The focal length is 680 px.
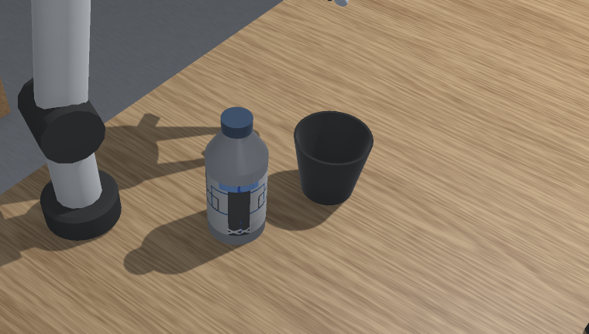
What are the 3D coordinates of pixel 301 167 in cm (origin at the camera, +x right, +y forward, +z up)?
(0.7, 73.4, 0.0)

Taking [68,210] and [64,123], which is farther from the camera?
[68,210]

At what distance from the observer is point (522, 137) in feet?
2.826

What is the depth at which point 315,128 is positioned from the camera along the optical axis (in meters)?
0.761

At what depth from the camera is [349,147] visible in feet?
2.531

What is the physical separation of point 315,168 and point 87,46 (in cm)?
25.7

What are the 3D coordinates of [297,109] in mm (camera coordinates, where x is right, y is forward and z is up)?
(4, 873, 74)

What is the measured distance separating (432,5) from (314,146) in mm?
424

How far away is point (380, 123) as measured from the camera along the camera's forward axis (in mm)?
864

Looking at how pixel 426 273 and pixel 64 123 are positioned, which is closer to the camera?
pixel 64 123

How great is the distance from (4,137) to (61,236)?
156.6cm

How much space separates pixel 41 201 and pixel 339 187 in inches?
12.13

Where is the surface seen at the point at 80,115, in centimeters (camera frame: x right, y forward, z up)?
(-18.8, 60.3, 4.5)

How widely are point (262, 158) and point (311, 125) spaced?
0.401ft

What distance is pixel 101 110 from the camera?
2.225 m

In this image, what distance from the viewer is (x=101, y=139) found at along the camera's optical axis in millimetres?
633

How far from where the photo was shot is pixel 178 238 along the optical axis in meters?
0.714

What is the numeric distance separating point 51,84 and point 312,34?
1.596 feet

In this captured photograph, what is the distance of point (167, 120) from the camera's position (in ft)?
2.762

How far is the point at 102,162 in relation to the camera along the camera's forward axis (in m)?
0.785
